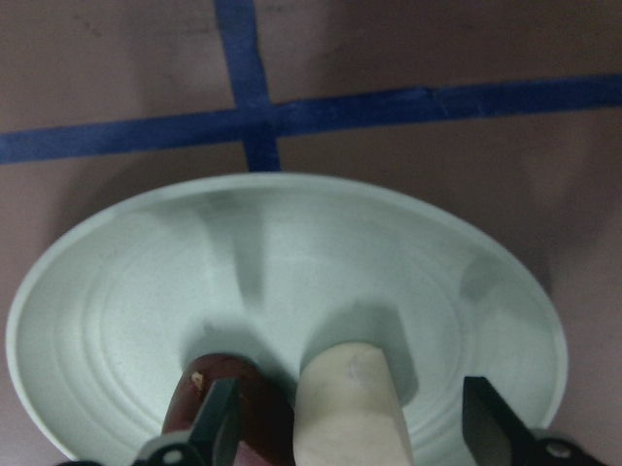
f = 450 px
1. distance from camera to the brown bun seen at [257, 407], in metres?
0.17 metres
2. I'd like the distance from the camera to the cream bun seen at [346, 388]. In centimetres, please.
16 centimetres
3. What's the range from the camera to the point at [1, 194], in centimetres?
15 centimetres
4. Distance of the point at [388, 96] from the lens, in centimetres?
13 centimetres
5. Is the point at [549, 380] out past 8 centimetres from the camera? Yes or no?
Yes
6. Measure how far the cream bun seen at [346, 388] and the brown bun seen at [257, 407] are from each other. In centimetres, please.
4 centimetres
